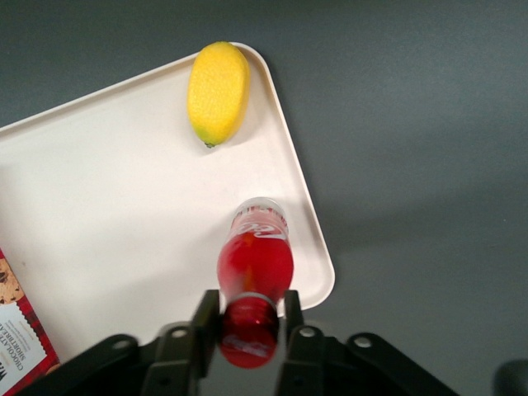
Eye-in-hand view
- For a two-finger grasp, how wide is the oval yellow fruit at (x=219, y=91)?
- Just about 2.0 inches.
- What's the overall length of the oval yellow fruit at (x=219, y=91)?
- I'd put the oval yellow fruit at (x=219, y=91) at 3.3 inches.
